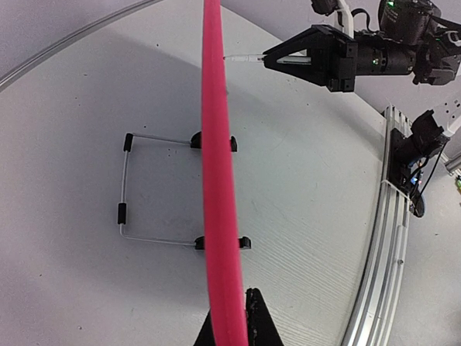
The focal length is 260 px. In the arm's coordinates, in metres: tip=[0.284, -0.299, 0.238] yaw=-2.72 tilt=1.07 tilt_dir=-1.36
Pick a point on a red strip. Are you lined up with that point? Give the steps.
Red strip: at (221, 215)
Spot straight below the gripper: (173, 308)
Error right in the image ≈ -0.022 m (measured in the arm's xy plane; from this camera angle, the point appears right of the landing spot)
Error up in the image ≈ 0.014 m
Image right, in the arm's axes = (cos(yaw), sin(yaw)) = (cos(-2.72), sin(-2.72)) = (-0.912, -0.409)
Image up, in the arm's axes = (-sin(yaw), cos(yaw)) = (0.409, -0.912)
Move = error right * image right + error up * image up = -0.022 * (-0.912, -0.409) + 0.014 * (0.409, -0.912) = (0.026, -0.004) m
Target = tip + move = (0.284, -0.299) + (0.026, -0.004) = (0.310, -0.303) m
Length of the move = sqrt(0.026^2 + (-0.004)^2) = 0.026 m
Lined up (within 0.02 m)? 0.026 >= 0.02, so no
